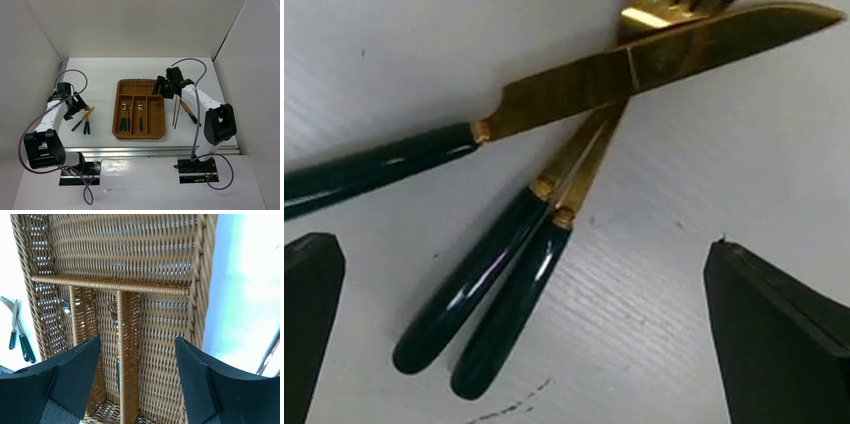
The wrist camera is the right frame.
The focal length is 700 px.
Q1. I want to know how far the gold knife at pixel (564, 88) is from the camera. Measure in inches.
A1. roughly 8.3 in

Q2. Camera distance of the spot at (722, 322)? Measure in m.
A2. roughly 0.140 m

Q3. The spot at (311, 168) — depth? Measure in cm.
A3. roughly 21.2 cm

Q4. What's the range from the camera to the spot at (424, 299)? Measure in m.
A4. roughly 0.245 m

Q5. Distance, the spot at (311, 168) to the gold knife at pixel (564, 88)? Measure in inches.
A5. roughly 3.2 in

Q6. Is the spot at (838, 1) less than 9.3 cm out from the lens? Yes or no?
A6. no

